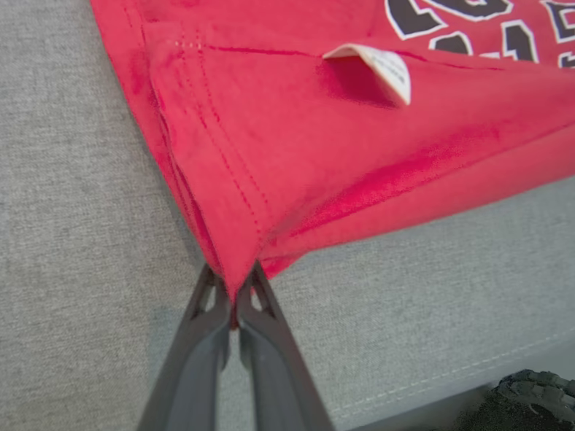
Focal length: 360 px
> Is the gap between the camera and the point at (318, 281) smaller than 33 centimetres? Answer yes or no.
yes
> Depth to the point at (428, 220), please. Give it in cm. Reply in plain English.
From the viewpoint of this photo, the point at (428, 220) is 17.1 centimetres away.
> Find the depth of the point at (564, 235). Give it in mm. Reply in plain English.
From the viewpoint of this photo, the point at (564, 235) is 204 millimetres away.
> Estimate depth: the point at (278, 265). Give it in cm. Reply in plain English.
The point at (278, 265) lies at roughly 14.4 centimetres from the camera.
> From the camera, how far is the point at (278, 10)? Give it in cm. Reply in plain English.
The distance from the camera to the point at (278, 10) is 16.7 centimetres.
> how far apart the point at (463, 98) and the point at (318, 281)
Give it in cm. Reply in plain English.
The straight-line distance between the point at (463, 98) and the point at (318, 281) is 10.6 centimetres.
